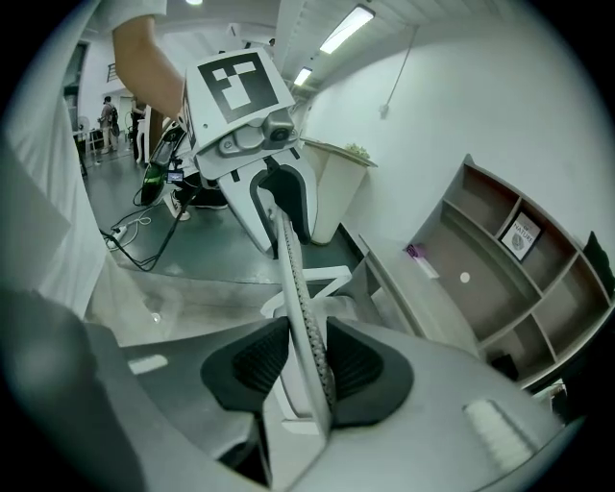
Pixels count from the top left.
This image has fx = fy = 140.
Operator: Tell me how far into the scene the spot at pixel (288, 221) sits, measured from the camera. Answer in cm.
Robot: It's 17.2 centimeters away.
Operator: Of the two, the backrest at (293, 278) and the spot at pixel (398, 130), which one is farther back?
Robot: The spot at pixel (398, 130) is further away.
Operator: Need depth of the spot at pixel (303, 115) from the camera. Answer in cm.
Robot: About 372.0 centimeters from the camera.
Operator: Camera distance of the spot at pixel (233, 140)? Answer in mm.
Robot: It's about 99 millimeters away.
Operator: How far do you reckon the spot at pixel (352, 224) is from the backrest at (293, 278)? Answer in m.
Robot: My estimate is 1.403 meters.
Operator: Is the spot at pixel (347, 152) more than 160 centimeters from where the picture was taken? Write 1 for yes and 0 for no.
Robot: 0
